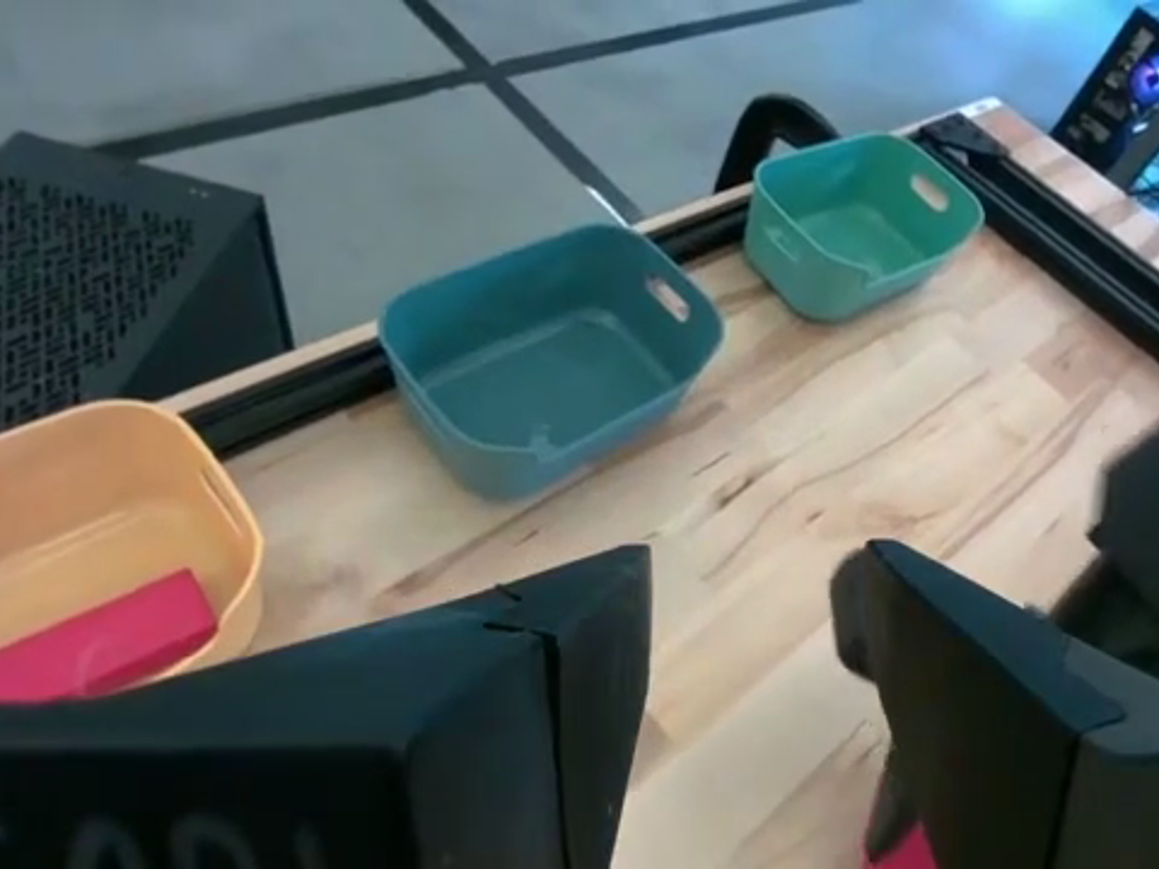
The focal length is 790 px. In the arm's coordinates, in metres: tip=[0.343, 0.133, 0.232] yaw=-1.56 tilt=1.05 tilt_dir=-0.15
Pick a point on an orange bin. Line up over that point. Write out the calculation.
Orange bin: at (88, 503)
Spot straight below the gripper: below the picture
Offset right in the picture: about -0.198 m
Offset up in the picture: about 0.121 m
Picture right, in the arm's axes = (cos(yaw), sin(yaw)) = (cos(-1.56), sin(-1.56)) = (0.011, -1.000)
Picture up, in the arm's axes = (-sin(yaw), cos(yaw)) = (1.000, 0.011)
Move = offset right * picture right + offset up * picture up = -0.198 * (0.011, -1.000) + 0.121 * (1.000, 0.011) = (0.119, 0.199) m
Target = tip + move = (0.343, 0.133) + (0.119, 0.199) = (0.462, 0.332) m
Length of the move = sqrt(0.119^2 + 0.199^2) = 0.232 m
Lined up to begin with (within 0.02 m)? 0.232 >= 0.02, so no
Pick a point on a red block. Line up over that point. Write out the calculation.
Red block: at (109, 648)
Spot straight below the gripper: below the picture
Offset right in the picture: about -0.166 m
Offset up in the picture: about 0.065 m
Picture right, in the arm's axes = (cos(yaw), sin(yaw)) = (cos(-1.56), sin(-1.56)) = (0.011, -1.000)
Picture up, in the arm's axes = (-sin(yaw), cos(yaw)) = (1.000, 0.011)
Move = offset right * picture right + offset up * picture up = -0.166 * (0.011, -1.000) + 0.065 * (1.000, 0.011) = (0.063, 0.167) m
Target = tip + move = (0.343, 0.133) + (0.063, 0.167) = (0.406, 0.300) m
Length of the move = sqrt(0.063^2 + 0.167^2) = 0.178 m
Lined up to begin with (within 0.02 m)? 0.178 >= 0.02, so no
